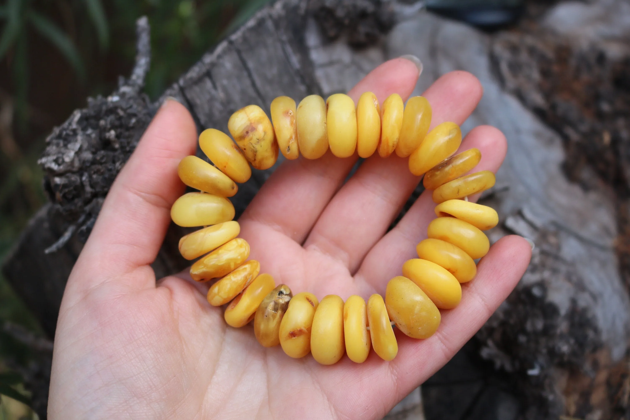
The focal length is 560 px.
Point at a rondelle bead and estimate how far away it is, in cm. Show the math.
Position in the image: (201, 209)
Endpoints: (171, 211), (234, 208)
Apparent size = √((234 − 171)² + (211 − 208)²) = 63 px
Actual size ≈ 2.0 cm
Distance = focal length × actual size / apparent size = 560 × 2.0 / 63 = 17.8 cm
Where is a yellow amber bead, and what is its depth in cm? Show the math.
Position in the image: (328, 330)
Endpoints: (326, 364), (331, 294)
Apparent size = √((331 − 326)² + (364 − 294)²) = 70 px
Actual size ≈ 2.1 cm
Distance = focal length × actual size / apparent size = 560 × 2.1 / 70 = 16.8 cm
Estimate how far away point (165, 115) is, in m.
0.181
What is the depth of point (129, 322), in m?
0.162
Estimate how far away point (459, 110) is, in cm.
19.8
